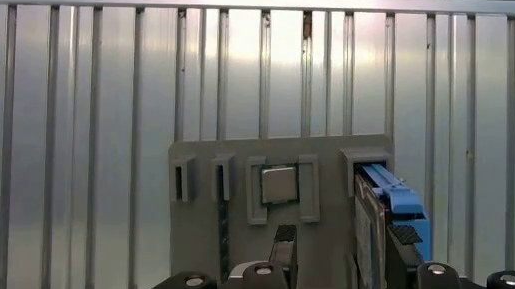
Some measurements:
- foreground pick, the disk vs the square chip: the disk
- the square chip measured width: 3.2cm
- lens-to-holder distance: 36.6cm
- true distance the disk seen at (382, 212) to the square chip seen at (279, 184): 15.2cm
